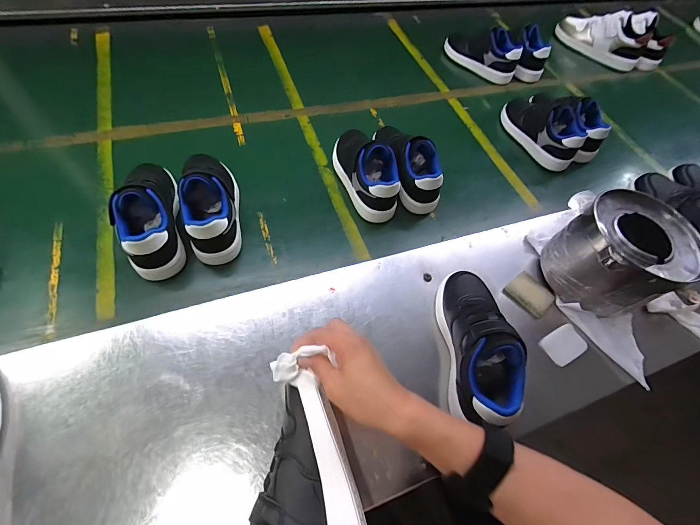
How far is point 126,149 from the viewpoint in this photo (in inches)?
21.89

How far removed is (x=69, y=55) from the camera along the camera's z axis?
0.696 metres

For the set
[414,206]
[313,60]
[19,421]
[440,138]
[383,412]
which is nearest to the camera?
[383,412]

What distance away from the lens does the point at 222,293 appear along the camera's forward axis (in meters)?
0.454

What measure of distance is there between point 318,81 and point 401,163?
0.339 metres

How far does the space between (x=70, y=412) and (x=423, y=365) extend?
1.287 ft

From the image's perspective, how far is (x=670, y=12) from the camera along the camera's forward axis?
1089 mm

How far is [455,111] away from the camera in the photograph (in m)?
0.714

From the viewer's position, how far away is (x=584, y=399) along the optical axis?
413 millimetres

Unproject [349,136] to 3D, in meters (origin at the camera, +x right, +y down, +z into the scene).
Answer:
(0.000, -0.222, 0.575)

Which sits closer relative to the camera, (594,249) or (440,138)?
(594,249)

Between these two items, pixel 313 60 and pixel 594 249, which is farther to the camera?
pixel 313 60

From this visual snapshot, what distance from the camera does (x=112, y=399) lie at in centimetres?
34.9

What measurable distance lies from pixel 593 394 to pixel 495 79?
0.696 m

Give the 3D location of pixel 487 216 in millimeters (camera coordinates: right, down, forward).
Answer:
(243, -82, 580)

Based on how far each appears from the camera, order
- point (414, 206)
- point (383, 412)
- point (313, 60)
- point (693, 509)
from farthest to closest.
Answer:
1. point (693, 509)
2. point (313, 60)
3. point (414, 206)
4. point (383, 412)

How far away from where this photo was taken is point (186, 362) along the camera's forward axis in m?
0.374

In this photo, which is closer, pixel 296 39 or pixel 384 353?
pixel 384 353

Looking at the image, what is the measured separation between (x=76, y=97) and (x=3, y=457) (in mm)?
756

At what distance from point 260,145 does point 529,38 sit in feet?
2.166

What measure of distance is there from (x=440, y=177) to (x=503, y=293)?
0.658 ft

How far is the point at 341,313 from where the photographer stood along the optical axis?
42.5cm

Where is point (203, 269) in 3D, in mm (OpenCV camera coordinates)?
(-212, 10, 473)
